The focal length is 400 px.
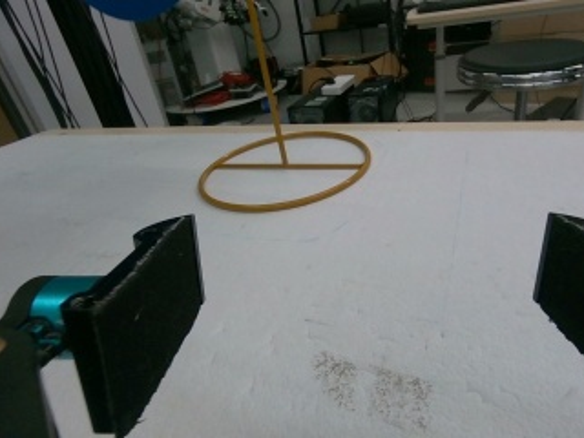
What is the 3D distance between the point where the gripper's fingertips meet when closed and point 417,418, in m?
0.08

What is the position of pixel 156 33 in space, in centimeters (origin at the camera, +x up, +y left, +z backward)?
(119.7, 86.8, -263.2)

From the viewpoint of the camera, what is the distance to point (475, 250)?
0.22 metres

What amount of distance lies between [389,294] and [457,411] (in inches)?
2.74

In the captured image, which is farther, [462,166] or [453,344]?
[462,166]

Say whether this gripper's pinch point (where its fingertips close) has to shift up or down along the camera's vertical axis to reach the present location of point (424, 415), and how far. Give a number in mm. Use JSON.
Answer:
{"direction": "down", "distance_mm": 69}

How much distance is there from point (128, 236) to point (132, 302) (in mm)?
261

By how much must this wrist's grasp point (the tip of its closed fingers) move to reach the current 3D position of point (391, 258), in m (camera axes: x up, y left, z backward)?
(-0.017, -0.041, -0.120)

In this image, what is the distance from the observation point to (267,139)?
0.44 meters

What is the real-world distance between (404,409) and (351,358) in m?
0.03

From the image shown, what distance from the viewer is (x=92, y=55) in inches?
49.76

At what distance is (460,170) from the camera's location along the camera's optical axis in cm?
30.7

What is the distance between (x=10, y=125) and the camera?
183.4cm

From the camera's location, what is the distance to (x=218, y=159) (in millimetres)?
410

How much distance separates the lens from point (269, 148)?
0.43 metres

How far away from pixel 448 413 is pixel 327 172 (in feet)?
0.77

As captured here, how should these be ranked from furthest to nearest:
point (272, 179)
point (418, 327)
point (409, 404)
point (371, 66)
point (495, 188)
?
1. point (371, 66)
2. point (272, 179)
3. point (495, 188)
4. point (418, 327)
5. point (409, 404)

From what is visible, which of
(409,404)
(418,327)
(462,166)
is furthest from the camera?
(462,166)

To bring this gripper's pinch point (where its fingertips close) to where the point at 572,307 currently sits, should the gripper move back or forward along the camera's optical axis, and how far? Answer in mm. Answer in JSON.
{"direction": "back", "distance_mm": 31}

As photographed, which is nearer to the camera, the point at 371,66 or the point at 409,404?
the point at 409,404

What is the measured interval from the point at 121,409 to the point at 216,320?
149 mm

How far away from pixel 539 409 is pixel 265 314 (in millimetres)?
129

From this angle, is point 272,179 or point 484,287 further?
point 272,179

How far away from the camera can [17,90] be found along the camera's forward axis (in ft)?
5.93

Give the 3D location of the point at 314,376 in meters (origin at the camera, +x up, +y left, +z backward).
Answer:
(-0.069, -0.010, -0.172)

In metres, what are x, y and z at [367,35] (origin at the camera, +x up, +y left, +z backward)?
(1.367, -0.570, -2.905)

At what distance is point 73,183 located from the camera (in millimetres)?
443
